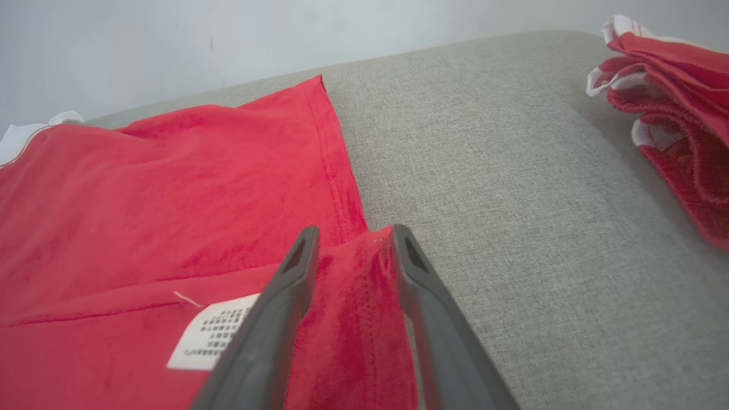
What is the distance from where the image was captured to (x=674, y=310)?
11.5 centimetres

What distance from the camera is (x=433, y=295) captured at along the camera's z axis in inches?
3.04

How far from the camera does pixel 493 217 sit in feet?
0.48

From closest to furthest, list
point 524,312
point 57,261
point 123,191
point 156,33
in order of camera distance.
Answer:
point 524,312 → point 57,261 → point 123,191 → point 156,33

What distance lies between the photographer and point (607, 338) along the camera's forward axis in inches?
4.40

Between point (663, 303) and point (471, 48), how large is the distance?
0.27 m

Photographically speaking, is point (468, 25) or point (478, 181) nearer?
point (478, 181)

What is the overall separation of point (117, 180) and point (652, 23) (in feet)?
2.50

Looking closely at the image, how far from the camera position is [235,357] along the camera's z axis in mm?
63

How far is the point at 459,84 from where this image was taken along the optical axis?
0.756 ft

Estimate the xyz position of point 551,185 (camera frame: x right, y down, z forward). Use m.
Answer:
(0.106, -0.023, 0.157)

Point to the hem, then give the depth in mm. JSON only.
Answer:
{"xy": [336, 165], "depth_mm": 178}

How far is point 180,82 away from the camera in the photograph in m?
0.42

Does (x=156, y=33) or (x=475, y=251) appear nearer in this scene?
(x=475, y=251)

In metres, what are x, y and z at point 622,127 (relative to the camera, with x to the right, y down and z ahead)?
(0.174, -0.067, 0.182)

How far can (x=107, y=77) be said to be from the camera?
39.7cm

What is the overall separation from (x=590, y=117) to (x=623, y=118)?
2.3 cm

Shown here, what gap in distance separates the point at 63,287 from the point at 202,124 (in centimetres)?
14.6
